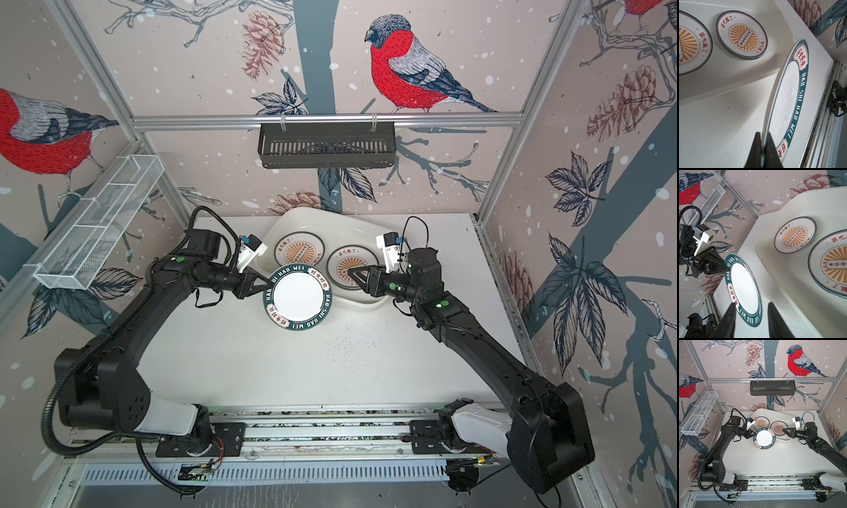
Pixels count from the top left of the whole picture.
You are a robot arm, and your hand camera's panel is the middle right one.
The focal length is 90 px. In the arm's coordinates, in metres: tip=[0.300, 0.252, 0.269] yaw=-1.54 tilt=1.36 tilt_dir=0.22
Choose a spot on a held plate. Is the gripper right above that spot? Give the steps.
Held plate: pixel (744, 286)
Spot straight below the gripper: (821, 337)
Error right in the picture ≈ -0.106 m
Error up in the picture ≈ 0.097 m
Picture right, in the arm's axes = (cos(yaw), sin(yaw)) = (cos(-1.54), sin(-1.54)) = (0.031, -1.000)
Picture up, in the arm's axes = (-sin(yaw), cos(yaw)) = (1.000, 0.031)
Move = error right * picture right + error up * picture up = -0.106 * (0.031, -1.000) + 0.097 * (1.000, 0.031) = (0.094, 0.109) m
Target = tip + move = (0.300, 0.252) + (0.094, 0.109) = (0.394, 0.361) m
Length of the move = sqrt(0.094^2 + 0.109^2) = 0.144 m
Lined up (within 0.02 m)? 0.144 >= 0.02, so no
